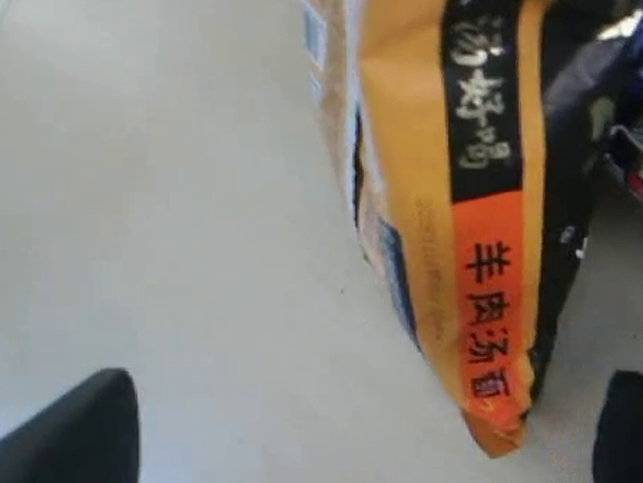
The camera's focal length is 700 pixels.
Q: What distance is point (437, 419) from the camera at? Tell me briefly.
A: From the lens, point (437, 419) is about 22.9 centimetres away.
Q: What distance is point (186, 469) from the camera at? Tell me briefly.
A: From the lens, point (186, 469) is about 31.9 centimetres away.
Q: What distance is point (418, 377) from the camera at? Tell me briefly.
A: From the lens, point (418, 377) is about 24.0 centimetres away.
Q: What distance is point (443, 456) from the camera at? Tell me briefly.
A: From the lens, point (443, 456) is about 22.4 centimetres away.
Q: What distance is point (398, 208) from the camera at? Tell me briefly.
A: From the lens, point (398, 208) is about 15.7 centimetres away.
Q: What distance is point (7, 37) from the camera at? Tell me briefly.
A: From the lens, point (7, 37) is about 74.0 centimetres away.
